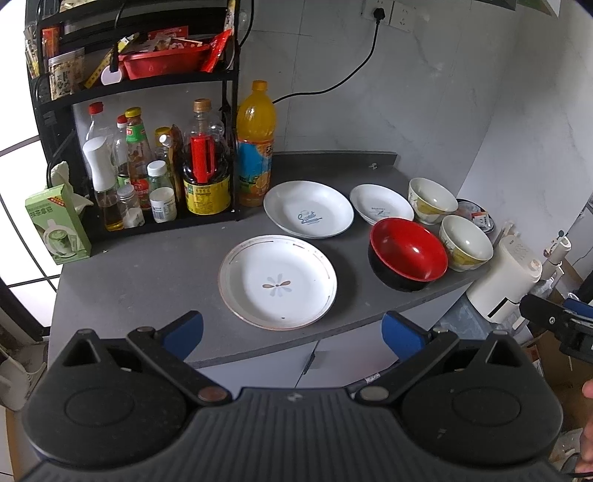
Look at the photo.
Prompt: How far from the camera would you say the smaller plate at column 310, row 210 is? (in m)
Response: 0.657

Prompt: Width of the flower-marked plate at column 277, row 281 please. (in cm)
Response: 20.4

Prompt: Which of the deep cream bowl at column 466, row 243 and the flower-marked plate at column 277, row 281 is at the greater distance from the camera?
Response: deep cream bowl

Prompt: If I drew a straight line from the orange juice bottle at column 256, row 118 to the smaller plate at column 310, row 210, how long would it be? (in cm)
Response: 25.8

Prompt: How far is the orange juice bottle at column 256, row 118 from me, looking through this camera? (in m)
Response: 0.491

